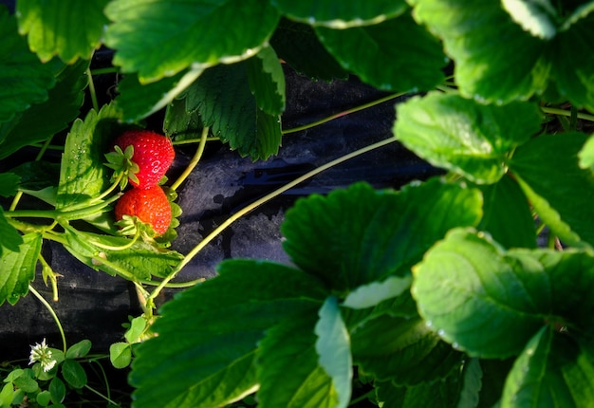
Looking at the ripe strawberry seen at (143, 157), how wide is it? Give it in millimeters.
28 millimeters.
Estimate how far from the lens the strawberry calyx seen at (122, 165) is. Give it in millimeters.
459 millimeters.
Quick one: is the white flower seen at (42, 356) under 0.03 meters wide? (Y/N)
Y.
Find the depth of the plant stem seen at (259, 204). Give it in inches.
19.8 inches.
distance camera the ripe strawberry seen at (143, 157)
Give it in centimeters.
45.9 centimeters.
